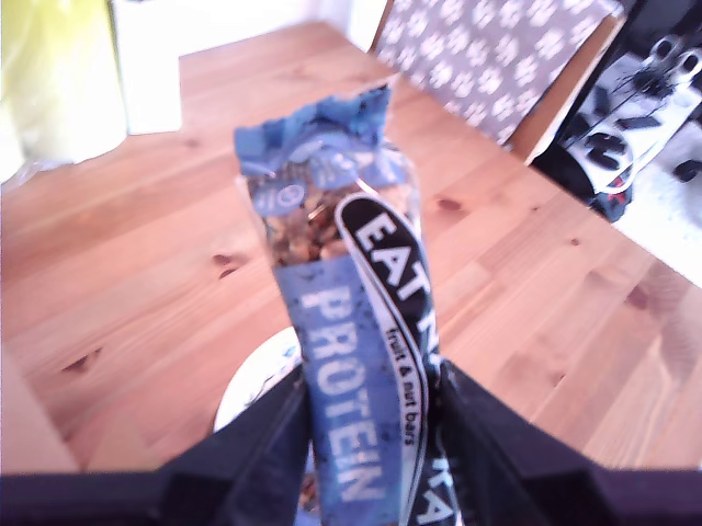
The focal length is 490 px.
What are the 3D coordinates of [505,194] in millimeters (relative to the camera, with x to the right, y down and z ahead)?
(180, -91, 609)

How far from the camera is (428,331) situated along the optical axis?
4.60 inches

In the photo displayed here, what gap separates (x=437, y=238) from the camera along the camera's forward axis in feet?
1.773

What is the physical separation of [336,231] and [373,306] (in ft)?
0.063

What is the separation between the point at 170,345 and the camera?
1.331 ft

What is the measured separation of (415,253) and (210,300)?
35.6 cm

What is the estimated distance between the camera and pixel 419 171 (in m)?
0.604

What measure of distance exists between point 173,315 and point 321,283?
34.6 centimetres

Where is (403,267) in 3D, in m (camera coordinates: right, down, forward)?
(0.010, 0.000, 0.113)

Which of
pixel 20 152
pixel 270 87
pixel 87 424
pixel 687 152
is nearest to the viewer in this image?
pixel 87 424

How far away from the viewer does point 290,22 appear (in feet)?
2.495

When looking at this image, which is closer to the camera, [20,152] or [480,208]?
[20,152]

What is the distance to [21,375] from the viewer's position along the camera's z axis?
0.370 m

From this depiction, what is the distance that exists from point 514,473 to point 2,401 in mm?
386

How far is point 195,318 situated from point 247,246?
0.092 meters

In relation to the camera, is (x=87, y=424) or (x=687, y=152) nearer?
(x=87, y=424)

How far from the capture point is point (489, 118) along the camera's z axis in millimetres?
782

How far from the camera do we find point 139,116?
0.543 m

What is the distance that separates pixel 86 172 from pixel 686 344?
638 mm

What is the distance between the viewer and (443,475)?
12.1cm

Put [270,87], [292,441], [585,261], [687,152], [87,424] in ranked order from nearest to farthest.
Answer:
[292,441] < [87,424] < [585,261] < [270,87] < [687,152]

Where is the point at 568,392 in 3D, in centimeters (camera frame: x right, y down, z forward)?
(19.1, 11.3, 45.3)

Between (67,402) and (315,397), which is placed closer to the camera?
(315,397)
